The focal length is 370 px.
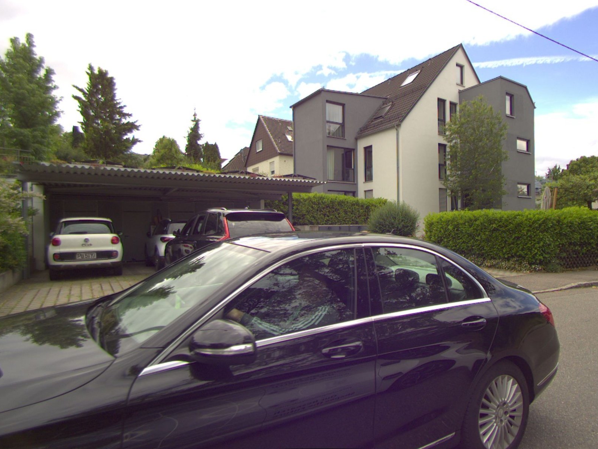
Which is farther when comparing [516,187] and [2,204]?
[516,187]

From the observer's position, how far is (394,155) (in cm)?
2244

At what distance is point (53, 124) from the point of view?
652 inches

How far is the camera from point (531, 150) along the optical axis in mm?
24369

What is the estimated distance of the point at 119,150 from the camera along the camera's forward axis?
2905cm

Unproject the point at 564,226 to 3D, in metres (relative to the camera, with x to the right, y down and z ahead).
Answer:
(8.75, 0.05, 11.55)

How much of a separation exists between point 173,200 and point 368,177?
47.9ft

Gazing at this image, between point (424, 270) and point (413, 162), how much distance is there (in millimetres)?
20907

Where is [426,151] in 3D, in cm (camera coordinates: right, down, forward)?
(824, -451, 2329)

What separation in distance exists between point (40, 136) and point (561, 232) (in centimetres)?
1854

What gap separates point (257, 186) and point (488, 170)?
16200 mm

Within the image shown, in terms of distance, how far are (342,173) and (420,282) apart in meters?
22.6

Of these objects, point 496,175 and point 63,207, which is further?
point 496,175

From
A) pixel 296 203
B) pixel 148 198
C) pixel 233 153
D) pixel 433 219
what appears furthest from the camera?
pixel 233 153

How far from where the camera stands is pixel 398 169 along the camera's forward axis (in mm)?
22138

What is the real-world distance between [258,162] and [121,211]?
26.1 meters

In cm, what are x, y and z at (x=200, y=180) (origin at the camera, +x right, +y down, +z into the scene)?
(-346, -151, 1334)

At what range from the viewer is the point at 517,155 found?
23.4 m

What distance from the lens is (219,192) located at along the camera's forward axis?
1655 centimetres

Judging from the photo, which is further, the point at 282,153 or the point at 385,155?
the point at 282,153

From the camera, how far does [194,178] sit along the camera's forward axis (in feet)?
42.9

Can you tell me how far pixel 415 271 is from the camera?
3211mm

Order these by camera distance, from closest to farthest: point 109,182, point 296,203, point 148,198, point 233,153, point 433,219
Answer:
point 109,182
point 433,219
point 148,198
point 296,203
point 233,153
